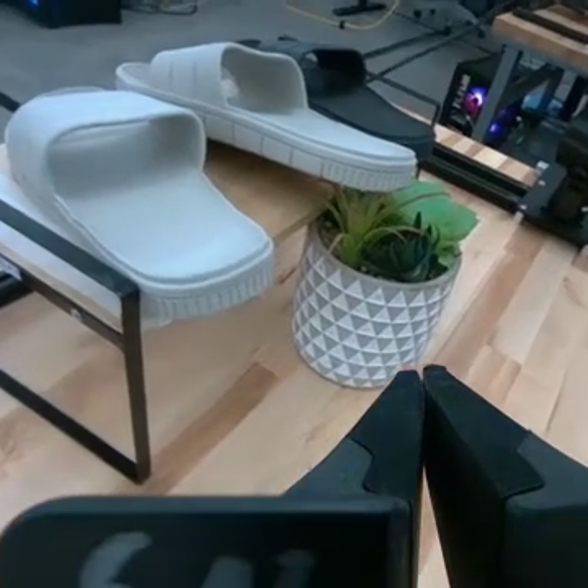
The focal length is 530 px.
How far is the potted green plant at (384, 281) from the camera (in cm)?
43.1
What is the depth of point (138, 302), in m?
0.26
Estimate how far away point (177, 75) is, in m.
0.38
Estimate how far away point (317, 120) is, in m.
0.42
